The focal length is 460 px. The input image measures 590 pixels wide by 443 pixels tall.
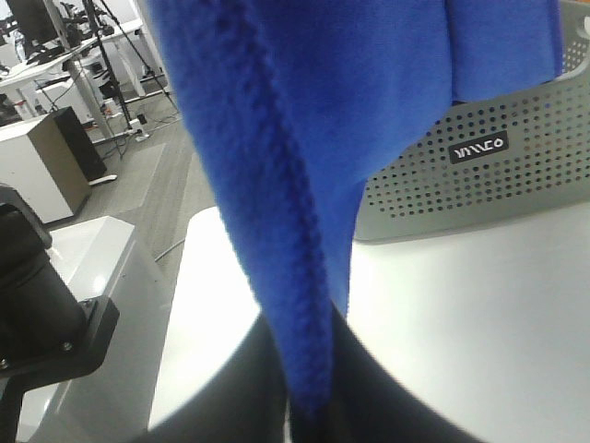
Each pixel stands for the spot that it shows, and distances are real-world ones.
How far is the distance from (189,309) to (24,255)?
158 mm

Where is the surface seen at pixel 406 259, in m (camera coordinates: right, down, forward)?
(0.100, 0.049, 0.418)

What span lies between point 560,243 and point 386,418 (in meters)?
0.373

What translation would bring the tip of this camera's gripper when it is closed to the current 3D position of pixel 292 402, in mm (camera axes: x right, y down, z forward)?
(-1, 2, -42)

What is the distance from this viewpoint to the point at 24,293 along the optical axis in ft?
1.396

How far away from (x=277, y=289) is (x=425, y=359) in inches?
11.54

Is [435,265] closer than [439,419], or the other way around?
[439,419]

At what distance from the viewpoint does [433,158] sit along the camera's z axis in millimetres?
404

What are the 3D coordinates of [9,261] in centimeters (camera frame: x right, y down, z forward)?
(-25.2, 4.9, 41.1)

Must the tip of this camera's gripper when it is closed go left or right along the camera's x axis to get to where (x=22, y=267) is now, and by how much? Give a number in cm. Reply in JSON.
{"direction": "left", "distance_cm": 24.9}

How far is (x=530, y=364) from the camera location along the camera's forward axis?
311mm

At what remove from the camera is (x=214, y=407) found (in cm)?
6.8

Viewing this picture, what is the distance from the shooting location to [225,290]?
0.464 meters

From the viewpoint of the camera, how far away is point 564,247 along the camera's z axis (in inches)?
14.69

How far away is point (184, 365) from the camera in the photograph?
40.8 centimetres

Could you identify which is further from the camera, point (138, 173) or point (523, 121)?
point (138, 173)

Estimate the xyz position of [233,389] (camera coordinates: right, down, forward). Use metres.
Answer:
(-0.010, 0.029, 0.074)

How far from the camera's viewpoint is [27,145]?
6.815 ft

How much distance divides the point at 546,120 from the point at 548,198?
0.073 m

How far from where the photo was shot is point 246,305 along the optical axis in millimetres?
437

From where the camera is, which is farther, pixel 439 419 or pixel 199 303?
pixel 199 303

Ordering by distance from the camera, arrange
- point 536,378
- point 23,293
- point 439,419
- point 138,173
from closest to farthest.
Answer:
point 439,419, point 536,378, point 23,293, point 138,173

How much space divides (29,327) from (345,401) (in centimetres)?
45.5

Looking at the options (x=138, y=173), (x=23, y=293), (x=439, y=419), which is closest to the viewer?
(x=439, y=419)

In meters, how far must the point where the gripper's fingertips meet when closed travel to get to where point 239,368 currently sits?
0.041

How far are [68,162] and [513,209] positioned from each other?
7.762 ft

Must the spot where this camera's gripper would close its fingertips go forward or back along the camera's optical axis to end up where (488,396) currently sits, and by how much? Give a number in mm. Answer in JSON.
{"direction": "forward", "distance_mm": 183}
